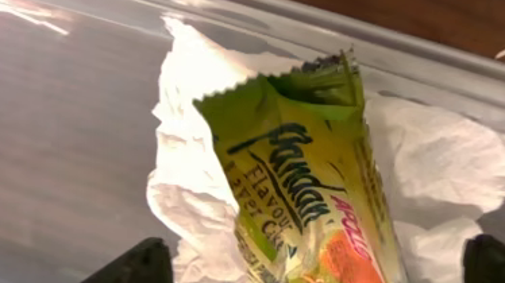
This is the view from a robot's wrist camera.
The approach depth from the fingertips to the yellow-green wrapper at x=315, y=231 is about 1.5 inches.
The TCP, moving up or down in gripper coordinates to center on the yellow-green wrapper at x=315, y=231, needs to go 1.1 inches down.
